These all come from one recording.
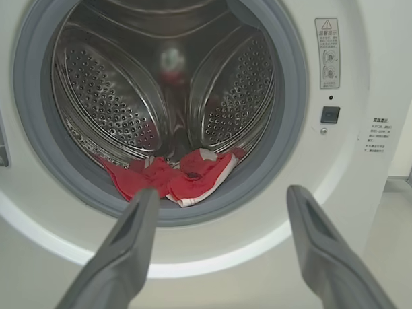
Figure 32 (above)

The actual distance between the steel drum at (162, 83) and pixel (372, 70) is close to 17 inches.
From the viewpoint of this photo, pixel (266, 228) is 18 inches away.
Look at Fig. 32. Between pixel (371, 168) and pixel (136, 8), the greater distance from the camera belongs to pixel (136, 8).
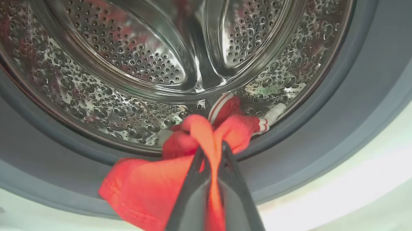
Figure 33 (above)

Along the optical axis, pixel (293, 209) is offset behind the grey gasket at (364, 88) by 3 inches.
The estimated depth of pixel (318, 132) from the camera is 7 inches.
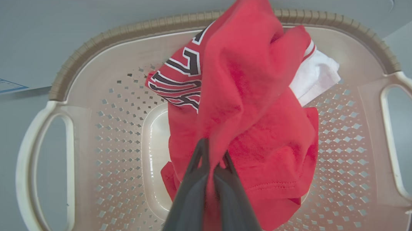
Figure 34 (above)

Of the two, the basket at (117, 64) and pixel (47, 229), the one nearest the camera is pixel (47, 229).
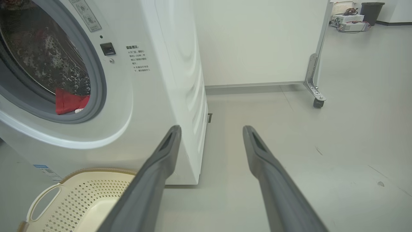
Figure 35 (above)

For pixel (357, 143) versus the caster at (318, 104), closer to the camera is pixel (357, 143).
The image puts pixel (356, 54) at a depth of 51 inches.
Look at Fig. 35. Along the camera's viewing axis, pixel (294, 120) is 29 inches out.
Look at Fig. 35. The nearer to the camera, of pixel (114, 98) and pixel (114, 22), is pixel (114, 22).
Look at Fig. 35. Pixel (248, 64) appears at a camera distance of 34 inches.
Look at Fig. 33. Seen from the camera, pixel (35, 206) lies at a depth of 6 inches.
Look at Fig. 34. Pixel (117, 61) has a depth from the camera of 6 inches.
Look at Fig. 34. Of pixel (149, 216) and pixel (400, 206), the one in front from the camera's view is pixel (400, 206).
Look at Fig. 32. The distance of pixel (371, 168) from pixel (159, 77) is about 17 inches.
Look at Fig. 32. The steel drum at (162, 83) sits 27 inches from the camera.
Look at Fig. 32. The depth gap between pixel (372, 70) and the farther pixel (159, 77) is 13 inches.
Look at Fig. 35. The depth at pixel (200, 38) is 31 inches.
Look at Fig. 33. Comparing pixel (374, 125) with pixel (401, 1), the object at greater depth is pixel (374, 125).
